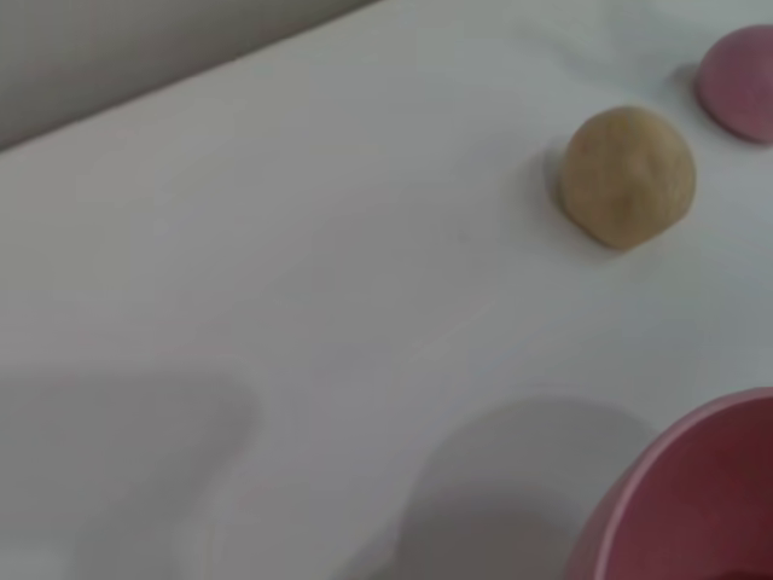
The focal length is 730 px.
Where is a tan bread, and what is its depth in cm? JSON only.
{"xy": [629, 166], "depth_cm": 32.9}
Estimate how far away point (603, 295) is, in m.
0.339
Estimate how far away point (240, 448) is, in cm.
26.5
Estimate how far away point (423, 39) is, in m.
0.403
